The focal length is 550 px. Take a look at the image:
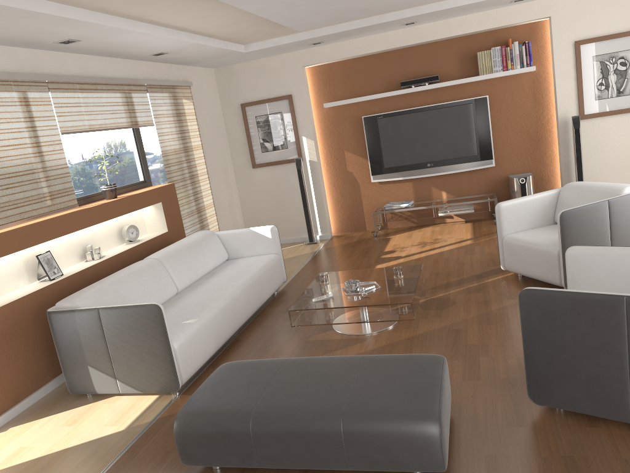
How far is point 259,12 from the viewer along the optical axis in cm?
437

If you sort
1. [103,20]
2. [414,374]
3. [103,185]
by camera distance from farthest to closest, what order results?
[103,185] > [103,20] > [414,374]

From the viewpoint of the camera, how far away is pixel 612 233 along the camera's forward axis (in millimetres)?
4184

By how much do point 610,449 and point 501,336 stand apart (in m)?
1.29

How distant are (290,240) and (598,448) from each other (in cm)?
559

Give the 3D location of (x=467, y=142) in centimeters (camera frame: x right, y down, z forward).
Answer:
(194, -119, 692)

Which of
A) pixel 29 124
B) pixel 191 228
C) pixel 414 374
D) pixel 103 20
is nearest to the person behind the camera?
pixel 414 374

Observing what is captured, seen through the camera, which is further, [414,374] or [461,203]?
[461,203]

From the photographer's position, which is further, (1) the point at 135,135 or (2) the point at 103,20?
(1) the point at 135,135

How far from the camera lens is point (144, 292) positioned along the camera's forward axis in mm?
4231

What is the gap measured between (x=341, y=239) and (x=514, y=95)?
282 cm

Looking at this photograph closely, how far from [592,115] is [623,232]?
2.64 metres

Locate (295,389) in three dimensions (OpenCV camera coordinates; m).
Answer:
(-0.10, 0.74, 2.65)

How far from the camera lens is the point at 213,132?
7207 millimetres

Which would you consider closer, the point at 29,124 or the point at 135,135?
the point at 29,124

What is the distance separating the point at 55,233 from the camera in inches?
166

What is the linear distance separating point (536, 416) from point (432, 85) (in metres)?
4.92

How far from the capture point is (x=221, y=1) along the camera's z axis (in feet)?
13.7

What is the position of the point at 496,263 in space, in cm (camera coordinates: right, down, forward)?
(173, 26, 520)

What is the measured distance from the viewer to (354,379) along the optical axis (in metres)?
2.65

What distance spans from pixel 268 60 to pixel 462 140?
273 centimetres

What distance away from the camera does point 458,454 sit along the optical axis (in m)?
2.51

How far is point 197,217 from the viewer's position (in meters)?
6.53
